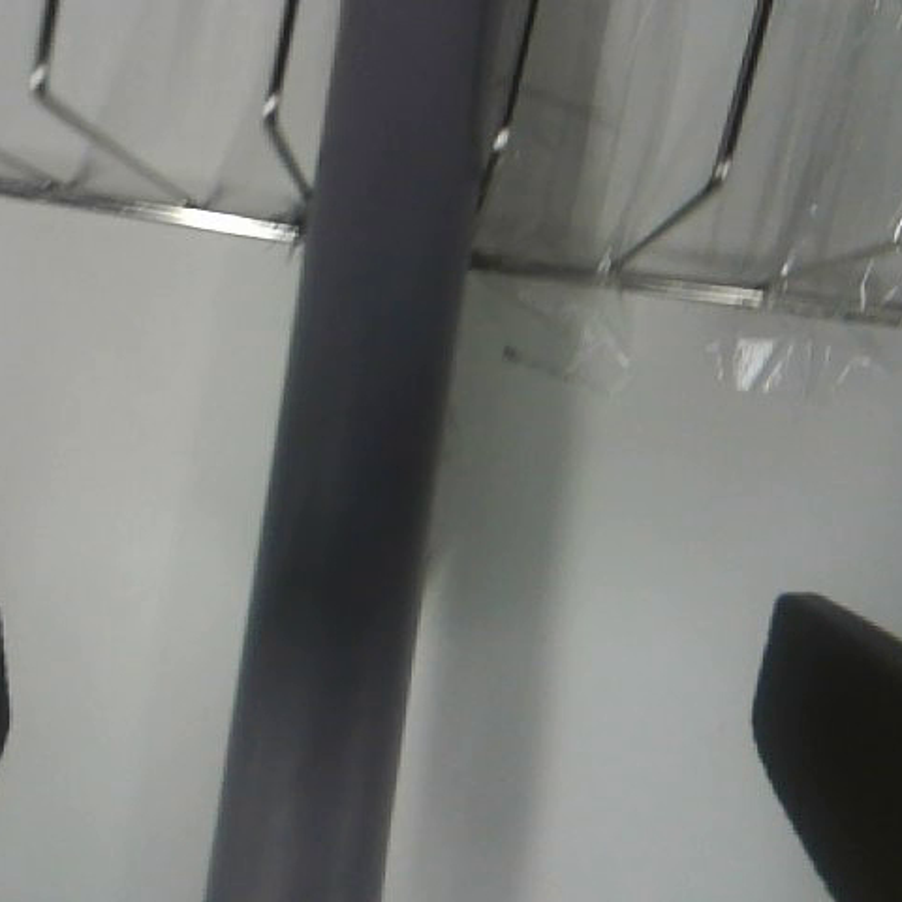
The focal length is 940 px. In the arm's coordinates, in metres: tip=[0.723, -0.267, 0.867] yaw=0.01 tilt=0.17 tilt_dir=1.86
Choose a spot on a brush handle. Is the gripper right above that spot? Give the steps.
Brush handle: pixel (356, 470)
Going straight down, the gripper lands at: (388, 562)
Gap right in the image ≈ -0.006 m
Gap up in the image ≈ 0.014 m
Image right, in the arm's axes = (cos(yaw), sin(yaw)) = (cos(0.01), sin(0.01)) = (1.000, 0.010)
Image up, in the arm's axes = (-sin(yaw), cos(yaw)) = (-0.010, 1.000)
Move = gap right × image right + gap up × image up = -0.006 × (1.000, 0.010) + 0.014 × (-0.010, 1.000) = (-0.006, 0.014) m
Goal = tip + move = (0.723, -0.267) + (-0.006, 0.014) = (0.717, -0.253) m
Length of the move = √((-0.006)² + 0.014²) = 0.015 m
Lined up (within 0.02 m)? 0.015 < 0.02, so yes
